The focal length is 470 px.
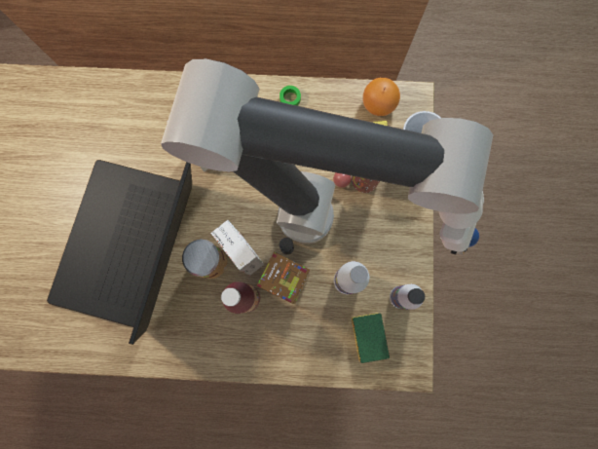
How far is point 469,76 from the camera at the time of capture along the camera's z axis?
6.364 feet

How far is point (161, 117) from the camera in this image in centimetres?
110.0

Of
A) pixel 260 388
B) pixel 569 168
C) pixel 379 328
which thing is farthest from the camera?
pixel 569 168

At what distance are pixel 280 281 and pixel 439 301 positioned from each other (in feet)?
3.74

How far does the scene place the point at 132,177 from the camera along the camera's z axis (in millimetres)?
1064

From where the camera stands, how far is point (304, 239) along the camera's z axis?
1.01 metres

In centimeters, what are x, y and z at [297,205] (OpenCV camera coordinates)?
(-0.2, -3.2, 81.5)

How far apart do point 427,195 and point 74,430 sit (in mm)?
1694

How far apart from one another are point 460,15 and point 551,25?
1.259ft

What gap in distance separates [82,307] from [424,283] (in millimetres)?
744

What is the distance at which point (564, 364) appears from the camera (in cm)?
174.6

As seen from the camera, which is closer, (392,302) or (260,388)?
(392,302)

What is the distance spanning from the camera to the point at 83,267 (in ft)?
3.39

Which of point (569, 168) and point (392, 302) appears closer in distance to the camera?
point (392, 302)

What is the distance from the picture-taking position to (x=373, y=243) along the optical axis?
104.6 cm

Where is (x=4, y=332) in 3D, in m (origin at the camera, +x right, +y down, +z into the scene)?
(-0.639, 0.235, 1.023)

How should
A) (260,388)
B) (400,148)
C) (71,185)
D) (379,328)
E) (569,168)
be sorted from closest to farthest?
(400,148)
(379,328)
(71,185)
(260,388)
(569,168)

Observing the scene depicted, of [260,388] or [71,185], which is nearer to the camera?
[71,185]

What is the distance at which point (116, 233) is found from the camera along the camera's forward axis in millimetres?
1043

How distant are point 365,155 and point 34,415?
1761 millimetres

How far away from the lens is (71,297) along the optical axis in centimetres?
102.1

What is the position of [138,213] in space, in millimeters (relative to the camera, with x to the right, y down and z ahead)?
(-357, -24, 1049)

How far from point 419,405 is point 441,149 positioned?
139.2 cm
